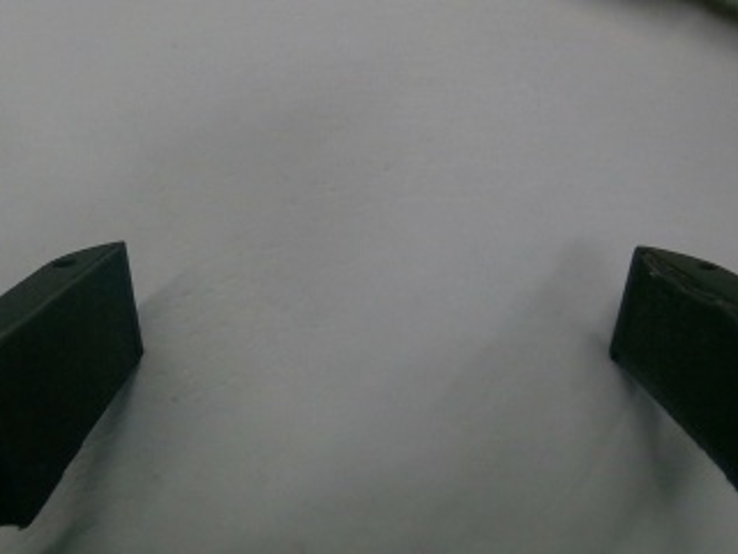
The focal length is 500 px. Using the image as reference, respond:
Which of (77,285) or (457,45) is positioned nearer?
(77,285)

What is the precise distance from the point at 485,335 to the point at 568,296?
2.1 cm

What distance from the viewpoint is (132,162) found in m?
0.112

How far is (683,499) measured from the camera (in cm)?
9.2

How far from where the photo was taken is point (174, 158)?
0.373ft

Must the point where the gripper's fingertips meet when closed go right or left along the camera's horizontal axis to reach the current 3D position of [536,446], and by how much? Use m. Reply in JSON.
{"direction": "right", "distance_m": 0.026}

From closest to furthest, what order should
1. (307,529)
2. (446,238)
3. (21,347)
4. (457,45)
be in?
1. (21,347)
2. (307,529)
3. (446,238)
4. (457,45)

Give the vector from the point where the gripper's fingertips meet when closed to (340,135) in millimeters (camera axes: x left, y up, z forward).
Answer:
(11, 36, 8)

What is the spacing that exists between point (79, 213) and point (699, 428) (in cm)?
12.0

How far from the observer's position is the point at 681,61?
0.451 ft

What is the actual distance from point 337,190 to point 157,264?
42mm

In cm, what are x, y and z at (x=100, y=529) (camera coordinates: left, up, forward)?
(4.6, -4.3, 8.2)

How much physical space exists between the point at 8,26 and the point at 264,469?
132mm

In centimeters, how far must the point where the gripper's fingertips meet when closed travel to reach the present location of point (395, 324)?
1.3

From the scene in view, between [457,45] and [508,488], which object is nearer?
[508,488]

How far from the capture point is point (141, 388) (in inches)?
3.63

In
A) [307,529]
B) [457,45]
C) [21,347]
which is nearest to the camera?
[21,347]

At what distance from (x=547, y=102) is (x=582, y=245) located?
0.133 feet

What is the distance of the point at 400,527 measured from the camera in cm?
8.6

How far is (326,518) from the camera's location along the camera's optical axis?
0.086 metres

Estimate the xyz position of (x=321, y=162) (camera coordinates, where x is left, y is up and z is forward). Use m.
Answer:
(0.011, 0.026, 0.116)

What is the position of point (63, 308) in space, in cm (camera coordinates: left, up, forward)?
(4.2, -0.4, 6.6)

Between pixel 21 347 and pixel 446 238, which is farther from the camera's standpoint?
pixel 446 238

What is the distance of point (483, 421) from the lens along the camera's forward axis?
0.310 feet

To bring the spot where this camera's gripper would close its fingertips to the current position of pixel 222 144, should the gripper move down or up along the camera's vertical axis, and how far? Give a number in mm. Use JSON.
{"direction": "up", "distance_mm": 33}

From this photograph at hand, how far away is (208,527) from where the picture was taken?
0.274 feet

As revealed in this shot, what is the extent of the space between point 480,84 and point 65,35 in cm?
10.9
